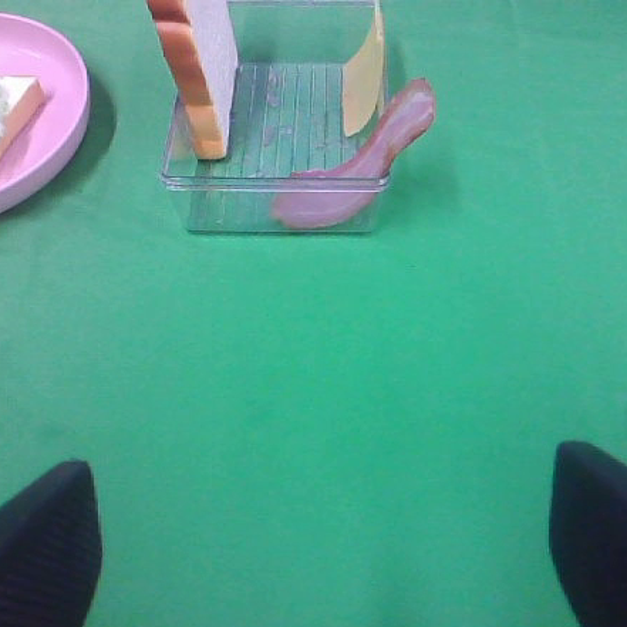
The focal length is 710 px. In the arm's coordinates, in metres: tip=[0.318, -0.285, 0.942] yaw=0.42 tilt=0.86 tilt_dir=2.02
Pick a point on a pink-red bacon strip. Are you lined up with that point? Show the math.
Pink-red bacon strip: at (410, 113)
Where the gripper would land if lowered straight down: (313, 625)
Offset right in the image: about 0.052 m
Offset up in the image: about 0.246 m
Image right, in the arm's axes = (cos(yaw), sin(yaw)) = (cos(0.42), sin(0.42)) = (0.913, 0.408)
Image up, in the arm's axes = (-sin(yaw), cos(yaw)) = (-0.408, 0.913)
Move = offset right * image right + offset up * image up = 0.052 * (0.913, 0.408) + 0.246 * (-0.408, 0.913) = (-0.053, 0.246) m
Goal = tip + move = (0.318, -0.285) + (-0.053, 0.246) = (0.265, -0.039) m
Length of the move = sqrt((-0.053)^2 + 0.246^2) = 0.252 m
Lined up (within 0.02 m)? 0.252 >= 0.02, so no
